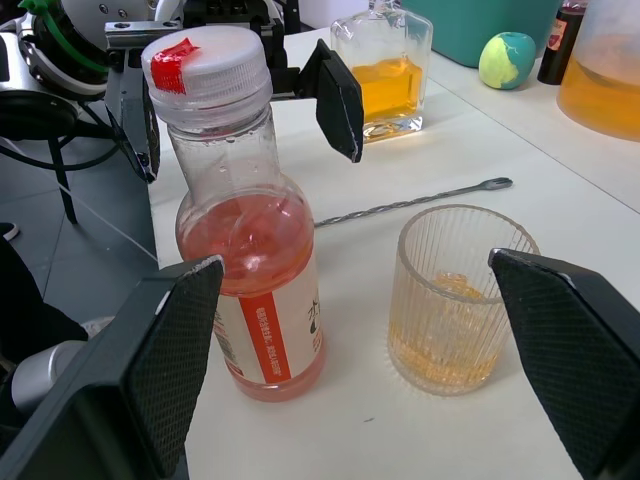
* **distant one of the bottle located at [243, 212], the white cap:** the bottle
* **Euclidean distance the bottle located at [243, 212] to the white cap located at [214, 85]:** 5.1 cm
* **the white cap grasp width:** 3.6 cm
